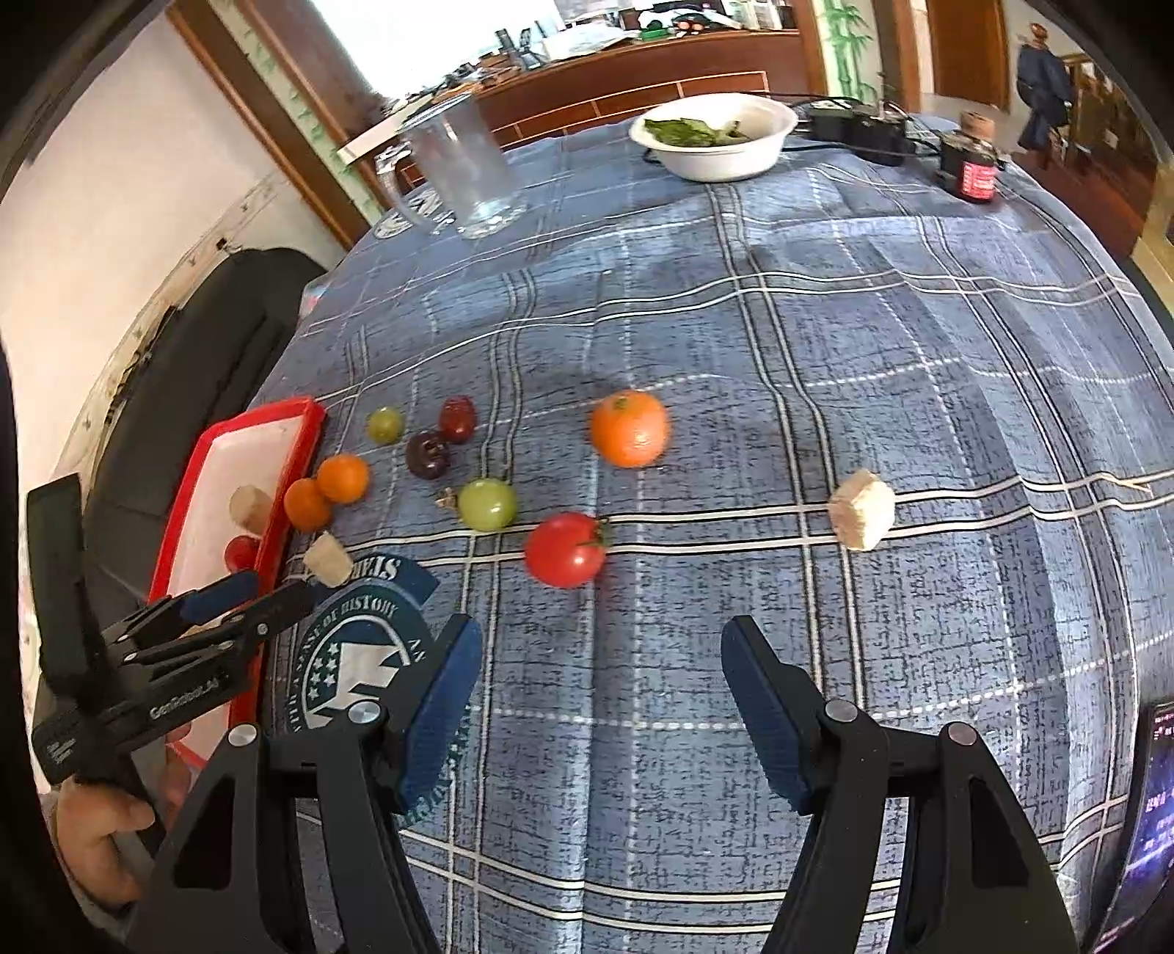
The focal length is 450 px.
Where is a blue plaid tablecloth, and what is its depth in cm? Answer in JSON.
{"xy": [807, 366], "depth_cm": 20.4}
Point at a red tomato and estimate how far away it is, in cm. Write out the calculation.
Pixel: (565, 549)
Endpoints: (554, 514), (572, 588)
Apparent span = √((572 - 554)² + (588 - 514)²) = 76 px
Physical span ≈ 3.1 cm
Distance = focal length × physical span / apparent span = 450 × 3.1 / 76 = 18.4 cm
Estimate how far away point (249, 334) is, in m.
0.868
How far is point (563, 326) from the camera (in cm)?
26.7
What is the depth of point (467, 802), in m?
0.161
